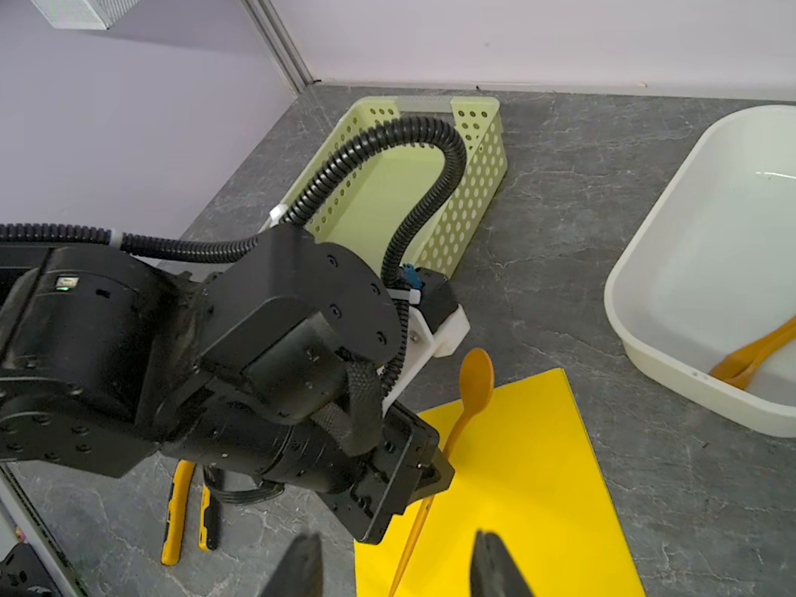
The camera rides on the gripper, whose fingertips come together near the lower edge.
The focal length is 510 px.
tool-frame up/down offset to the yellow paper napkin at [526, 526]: Down: 238 millimeters
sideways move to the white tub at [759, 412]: Right: 228 millimeters
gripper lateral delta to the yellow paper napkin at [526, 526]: Right: 100 millimeters
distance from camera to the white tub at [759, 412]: 313 millimeters
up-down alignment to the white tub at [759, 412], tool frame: Down: 126 millimeters
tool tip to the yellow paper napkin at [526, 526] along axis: 194 millimeters
